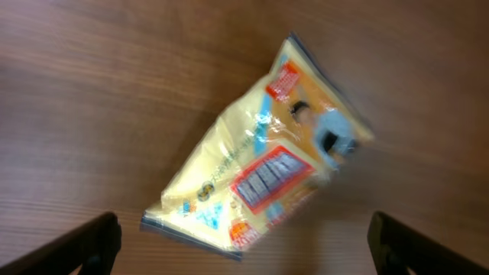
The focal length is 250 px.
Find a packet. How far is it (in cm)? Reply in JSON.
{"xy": [280, 140], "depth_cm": 20.0}
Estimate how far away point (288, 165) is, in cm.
21.0
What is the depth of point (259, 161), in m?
0.207
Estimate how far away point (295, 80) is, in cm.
18.3
